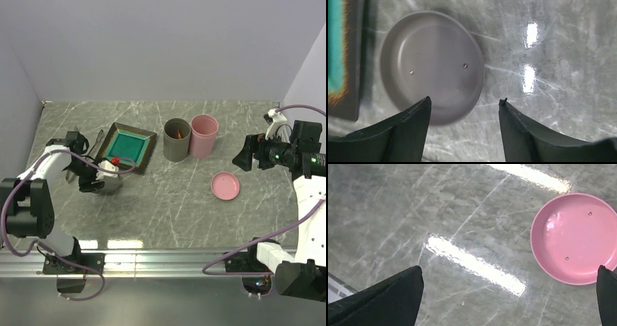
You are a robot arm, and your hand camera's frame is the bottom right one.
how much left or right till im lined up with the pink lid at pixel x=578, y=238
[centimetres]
right 7.9
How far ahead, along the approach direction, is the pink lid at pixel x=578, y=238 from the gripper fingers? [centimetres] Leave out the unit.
16.2
